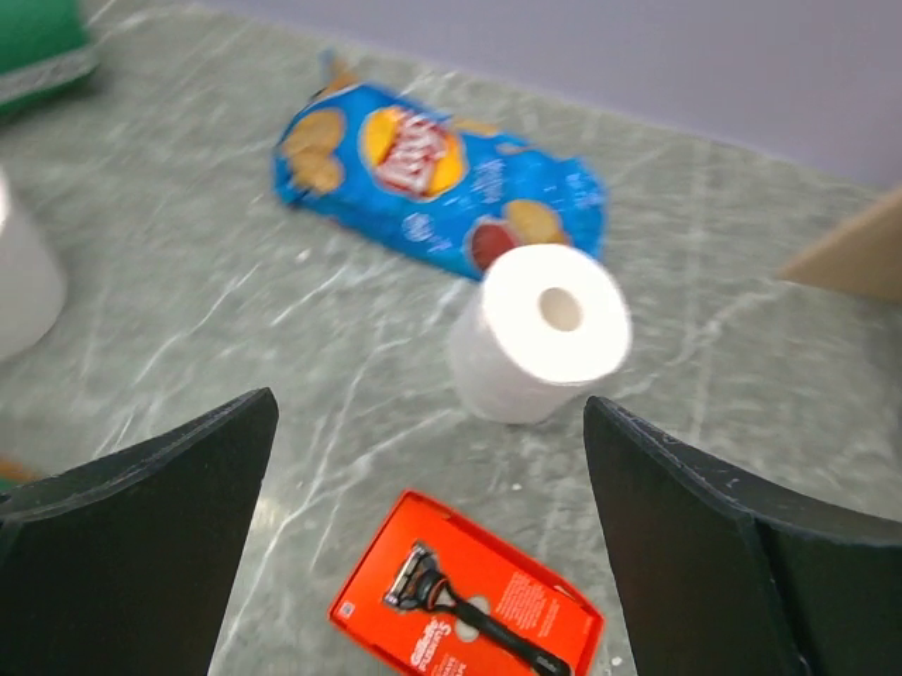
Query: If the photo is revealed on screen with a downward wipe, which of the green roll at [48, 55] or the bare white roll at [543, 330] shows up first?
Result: The green roll.
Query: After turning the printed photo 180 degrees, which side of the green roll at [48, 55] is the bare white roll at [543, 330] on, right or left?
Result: Left.
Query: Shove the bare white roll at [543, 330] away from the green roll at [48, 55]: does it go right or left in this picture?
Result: Right.
